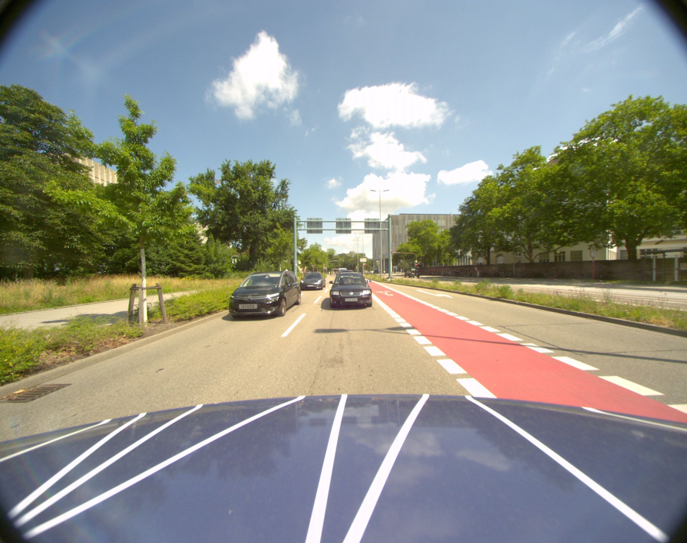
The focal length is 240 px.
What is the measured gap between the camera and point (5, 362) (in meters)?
3.16

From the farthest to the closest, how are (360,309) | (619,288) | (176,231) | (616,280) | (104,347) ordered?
(616,280)
(619,288)
(360,309)
(176,231)
(104,347)

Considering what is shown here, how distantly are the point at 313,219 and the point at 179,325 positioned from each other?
21.3 meters

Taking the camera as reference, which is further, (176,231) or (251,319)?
(251,319)

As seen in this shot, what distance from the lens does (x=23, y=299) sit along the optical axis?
962 centimetres

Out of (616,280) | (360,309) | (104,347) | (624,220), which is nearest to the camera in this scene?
(104,347)

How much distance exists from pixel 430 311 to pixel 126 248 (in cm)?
2994

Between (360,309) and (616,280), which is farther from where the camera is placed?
(616,280)

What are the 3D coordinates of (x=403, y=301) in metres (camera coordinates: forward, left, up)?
(12.05, -2.94, -1.38)

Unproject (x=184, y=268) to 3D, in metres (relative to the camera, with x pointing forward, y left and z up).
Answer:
(24.61, 16.38, 0.58)

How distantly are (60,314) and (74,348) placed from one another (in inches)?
268

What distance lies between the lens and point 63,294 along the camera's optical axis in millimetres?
10094

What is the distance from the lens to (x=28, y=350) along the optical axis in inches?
143

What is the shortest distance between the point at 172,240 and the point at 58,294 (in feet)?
28.0

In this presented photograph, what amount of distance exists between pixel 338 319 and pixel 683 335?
7.84m

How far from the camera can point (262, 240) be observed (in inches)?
1405

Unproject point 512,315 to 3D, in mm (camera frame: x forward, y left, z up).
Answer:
(8039, -5574, -1379)

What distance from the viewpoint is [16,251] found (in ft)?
38.9

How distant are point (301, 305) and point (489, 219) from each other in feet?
102

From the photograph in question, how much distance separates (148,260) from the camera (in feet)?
84.2

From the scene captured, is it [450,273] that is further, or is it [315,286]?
[450,273]

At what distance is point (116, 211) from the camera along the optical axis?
6.11m

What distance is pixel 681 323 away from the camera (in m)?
5.56
